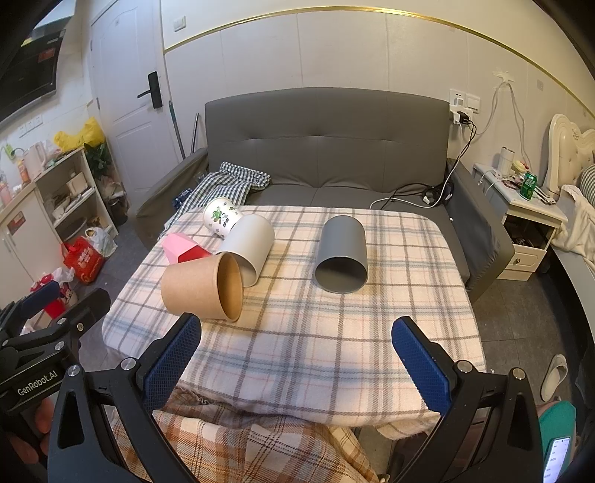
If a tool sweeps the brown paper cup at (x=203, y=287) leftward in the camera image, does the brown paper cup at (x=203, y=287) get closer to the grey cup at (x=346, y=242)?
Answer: no
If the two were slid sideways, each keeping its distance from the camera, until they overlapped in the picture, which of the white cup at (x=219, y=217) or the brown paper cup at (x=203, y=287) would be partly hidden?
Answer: the white cup
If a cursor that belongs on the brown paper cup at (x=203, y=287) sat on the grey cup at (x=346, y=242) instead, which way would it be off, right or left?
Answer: right
